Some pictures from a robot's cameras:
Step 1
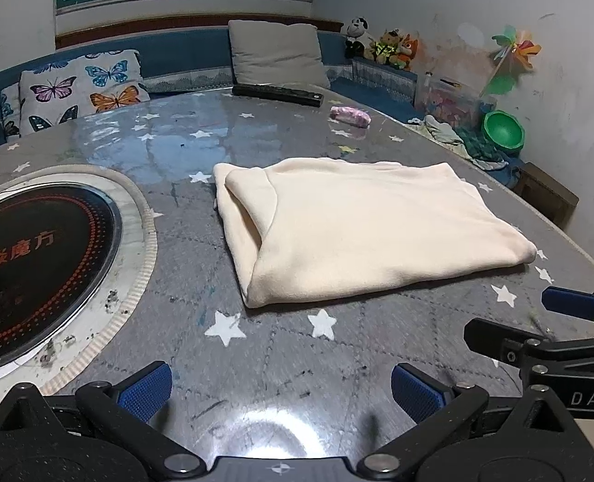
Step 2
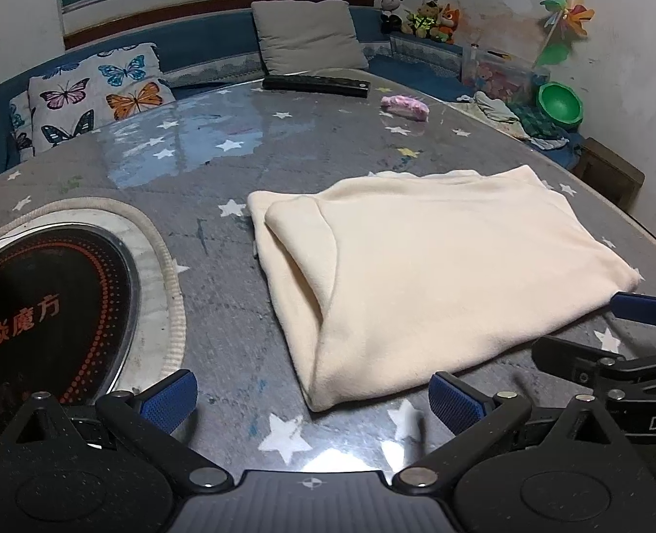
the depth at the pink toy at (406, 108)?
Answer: 0.434 meters
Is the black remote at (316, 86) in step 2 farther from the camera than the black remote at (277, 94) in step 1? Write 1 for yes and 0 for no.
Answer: 0
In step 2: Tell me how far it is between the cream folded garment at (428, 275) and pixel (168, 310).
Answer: 0.154 meters
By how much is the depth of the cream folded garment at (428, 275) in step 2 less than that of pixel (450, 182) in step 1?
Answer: 0.150 meters
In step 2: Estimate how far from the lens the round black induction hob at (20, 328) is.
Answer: 0.183 meters
